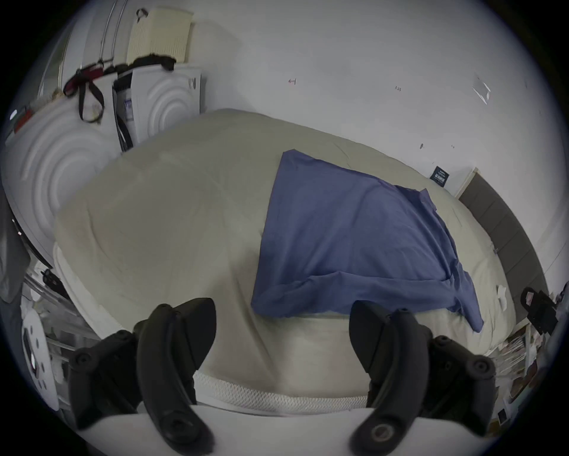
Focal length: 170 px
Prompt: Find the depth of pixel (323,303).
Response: 8.0in

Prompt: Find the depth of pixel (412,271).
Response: 10.6in

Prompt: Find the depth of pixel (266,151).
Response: 19.2in

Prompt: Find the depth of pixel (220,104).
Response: 36.8in

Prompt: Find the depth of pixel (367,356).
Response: 2.6in

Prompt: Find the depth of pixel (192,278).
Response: 7.9in

